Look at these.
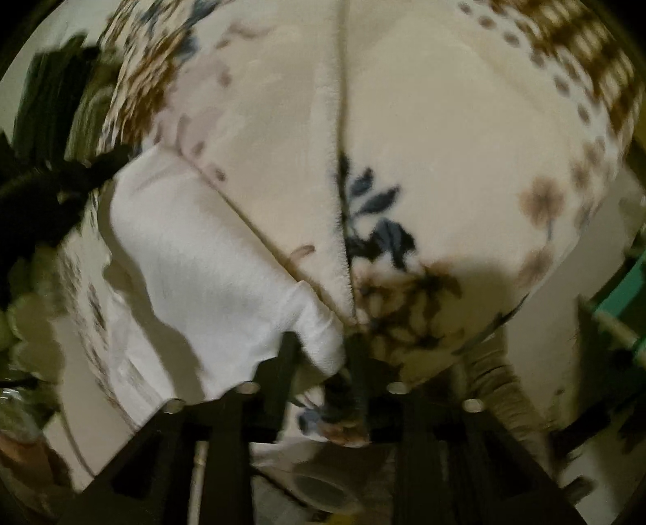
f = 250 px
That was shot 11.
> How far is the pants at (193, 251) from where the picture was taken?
0.123 metres.
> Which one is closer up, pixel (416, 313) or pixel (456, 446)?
Pixel (456, 446).
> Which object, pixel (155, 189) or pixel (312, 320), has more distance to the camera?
Pixel (155, 189).
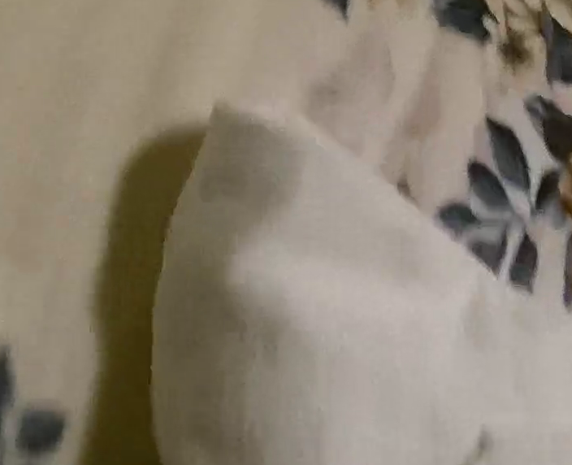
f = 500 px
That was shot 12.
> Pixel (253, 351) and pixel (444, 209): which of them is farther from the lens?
Pixel (444, 209).
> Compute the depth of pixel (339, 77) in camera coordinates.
0.146 metres.
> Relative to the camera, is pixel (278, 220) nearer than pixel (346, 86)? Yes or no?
Yes.
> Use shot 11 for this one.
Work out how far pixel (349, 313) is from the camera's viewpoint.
0.121 metres.
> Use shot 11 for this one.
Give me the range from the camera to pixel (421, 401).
0.068 metres.
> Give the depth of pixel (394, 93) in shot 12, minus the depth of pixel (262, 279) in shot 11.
0.041 metres.
